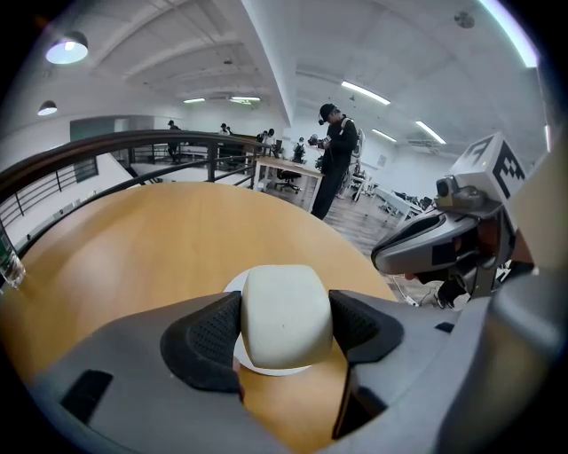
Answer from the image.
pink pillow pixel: Not in this picture
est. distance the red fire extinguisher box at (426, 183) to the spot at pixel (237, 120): No red fire extinguisher box in view
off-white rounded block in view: Yes
